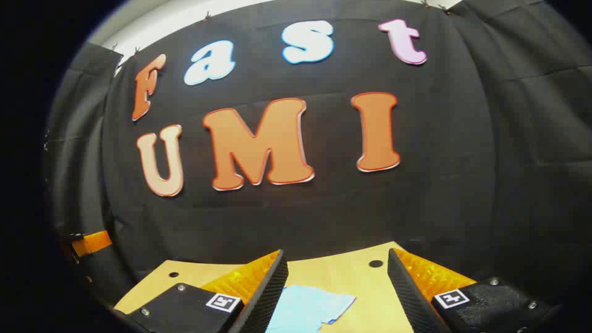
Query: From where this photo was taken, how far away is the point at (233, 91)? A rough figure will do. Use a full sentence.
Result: The distance from the camera to the point at (233, 91) is 60 centimetres.
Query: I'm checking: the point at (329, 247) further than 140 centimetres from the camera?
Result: No.
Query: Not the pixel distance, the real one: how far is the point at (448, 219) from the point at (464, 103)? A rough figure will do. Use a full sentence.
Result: Between the point at (448, 219) and the point at (464, 103), the distance is 53 centimetres.
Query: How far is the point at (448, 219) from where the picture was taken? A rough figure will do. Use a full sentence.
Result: The depth of the point at (448, 219) is 57 centimetres.
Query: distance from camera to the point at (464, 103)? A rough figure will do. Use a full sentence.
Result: Looking through the camera, the point at (464, 103) is about 51 centimetres away.
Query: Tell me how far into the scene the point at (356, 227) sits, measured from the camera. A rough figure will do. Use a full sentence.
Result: As far as I can tell, the point at (356, 227) is 67 centimetres from the camera.
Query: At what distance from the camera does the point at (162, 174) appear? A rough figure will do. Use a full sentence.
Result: The point at (162, 174) sits 65 centimetres from the camera.
